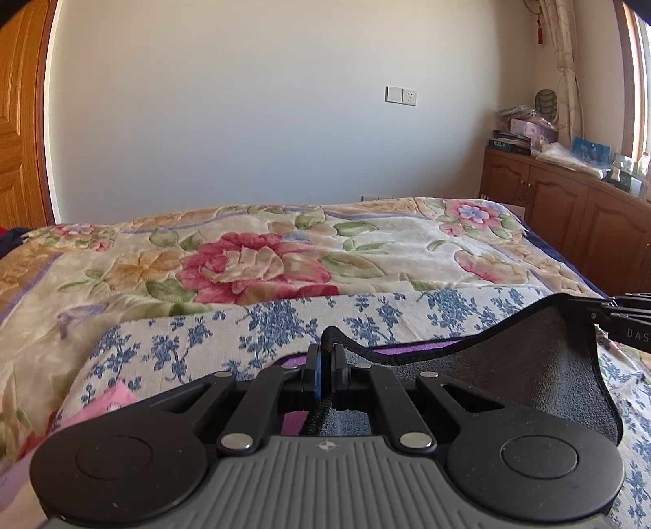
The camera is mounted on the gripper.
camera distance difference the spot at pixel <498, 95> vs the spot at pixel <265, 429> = 127.6 cm.
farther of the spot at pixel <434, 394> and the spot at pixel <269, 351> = The spot at pixel <269, 351>.
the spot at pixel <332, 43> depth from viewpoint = 110.9 cm.
